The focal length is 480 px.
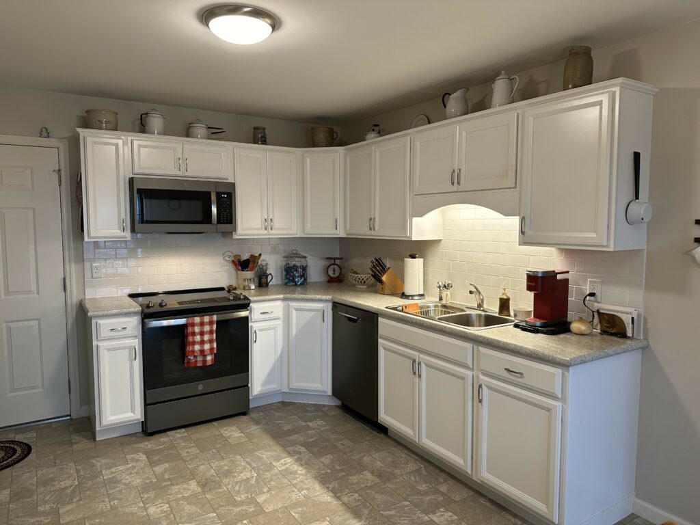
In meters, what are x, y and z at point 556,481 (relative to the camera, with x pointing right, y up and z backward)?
(0.96, -1.01, -2.22)

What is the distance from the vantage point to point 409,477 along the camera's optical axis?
9.47ft

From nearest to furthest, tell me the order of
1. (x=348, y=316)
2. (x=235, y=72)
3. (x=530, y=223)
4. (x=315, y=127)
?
(x=530, y=223) < (x=235, y=72) < (x=348, y=316) < (x=315, y=127)

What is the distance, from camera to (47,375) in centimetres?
372

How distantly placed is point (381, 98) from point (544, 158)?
5.35ft

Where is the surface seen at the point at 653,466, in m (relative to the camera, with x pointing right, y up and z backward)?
(1.57, -1.06, -2.49)

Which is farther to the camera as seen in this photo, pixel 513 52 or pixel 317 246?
pixel 317 246

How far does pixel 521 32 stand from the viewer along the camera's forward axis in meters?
2.43

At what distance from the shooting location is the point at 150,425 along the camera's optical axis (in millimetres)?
3459

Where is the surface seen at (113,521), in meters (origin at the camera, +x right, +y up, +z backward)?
(-1.21, -1.33, -2.46)

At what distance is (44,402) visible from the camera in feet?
12.2

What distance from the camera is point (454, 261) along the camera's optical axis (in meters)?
3.58

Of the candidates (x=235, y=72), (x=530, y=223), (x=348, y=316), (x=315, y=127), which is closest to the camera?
(x=530, y=223)

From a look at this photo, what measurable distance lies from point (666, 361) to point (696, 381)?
0.48ft

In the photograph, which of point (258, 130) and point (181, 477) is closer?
point (181, 477)

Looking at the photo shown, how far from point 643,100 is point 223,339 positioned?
10.2 feet

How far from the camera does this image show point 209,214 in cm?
390

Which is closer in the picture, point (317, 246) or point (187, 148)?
point (187, 148)

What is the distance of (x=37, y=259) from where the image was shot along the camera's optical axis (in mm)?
3631

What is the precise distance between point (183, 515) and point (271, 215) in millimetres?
2449

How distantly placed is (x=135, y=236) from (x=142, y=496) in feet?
6.75

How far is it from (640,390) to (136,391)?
10.5 ft

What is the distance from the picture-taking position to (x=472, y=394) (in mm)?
2652
